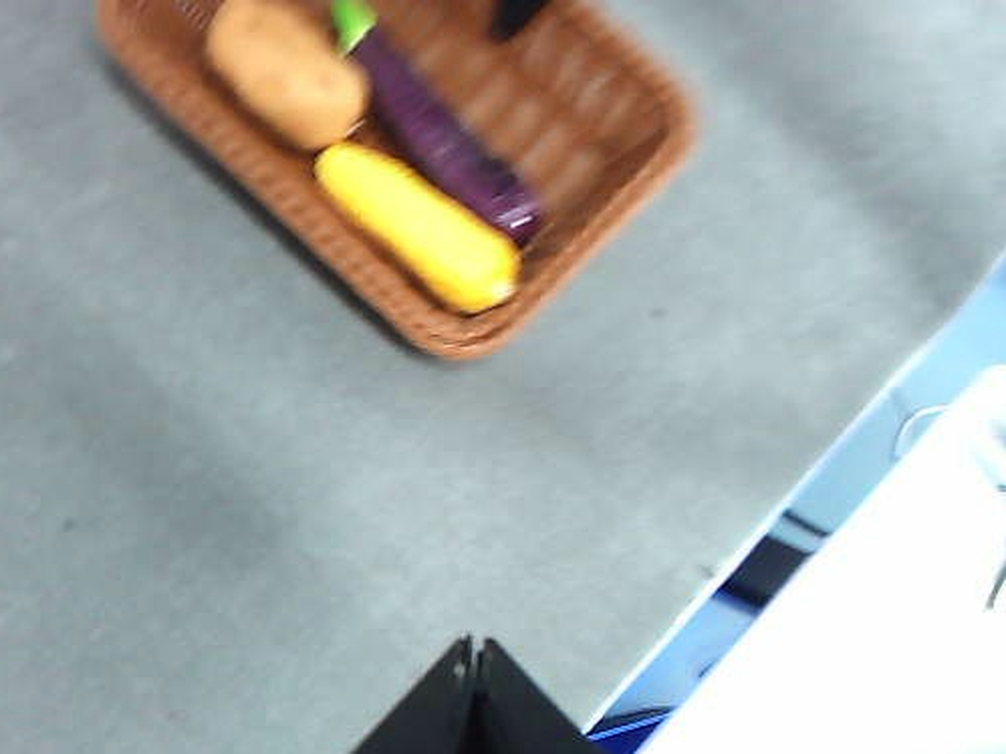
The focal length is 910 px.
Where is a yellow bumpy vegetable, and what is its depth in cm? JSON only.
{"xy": [466, 261], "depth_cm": 48.8}
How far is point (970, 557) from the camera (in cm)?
51.2
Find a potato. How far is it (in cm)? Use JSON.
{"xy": [269, 49], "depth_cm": 51.1}
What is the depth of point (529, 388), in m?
0.52
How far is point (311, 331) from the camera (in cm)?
51.7
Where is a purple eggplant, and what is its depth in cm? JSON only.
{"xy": [430, 136], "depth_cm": 52.4}
